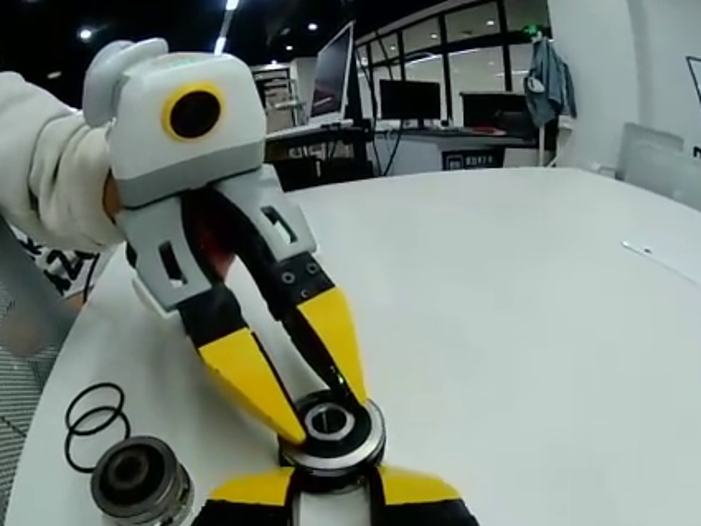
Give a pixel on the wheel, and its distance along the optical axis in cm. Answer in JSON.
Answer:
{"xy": [337, 427], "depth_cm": 12.0}

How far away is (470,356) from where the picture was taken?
0.180 metres

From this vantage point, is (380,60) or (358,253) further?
(380,60)

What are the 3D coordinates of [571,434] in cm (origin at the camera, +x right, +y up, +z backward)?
(10.3, -7.4, -12.2)

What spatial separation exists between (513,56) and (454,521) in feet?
13.252

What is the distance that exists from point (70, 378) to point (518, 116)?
280.6 centimetres

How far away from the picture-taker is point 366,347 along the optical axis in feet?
0.643

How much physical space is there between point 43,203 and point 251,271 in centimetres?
18.5

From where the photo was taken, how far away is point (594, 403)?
0.135 meters

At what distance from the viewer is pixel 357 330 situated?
0.213 meters

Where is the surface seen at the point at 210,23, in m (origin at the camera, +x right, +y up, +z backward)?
(-1.719, 3.220, -3.525)

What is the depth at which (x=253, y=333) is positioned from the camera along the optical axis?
0.124 metres

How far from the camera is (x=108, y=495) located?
85 mm

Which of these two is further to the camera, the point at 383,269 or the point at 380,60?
the point at 380,60

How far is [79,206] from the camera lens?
17.6cm

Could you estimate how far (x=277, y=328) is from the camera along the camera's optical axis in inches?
8.65

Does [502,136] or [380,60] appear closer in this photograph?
[502,136]

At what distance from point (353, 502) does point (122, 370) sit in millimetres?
171
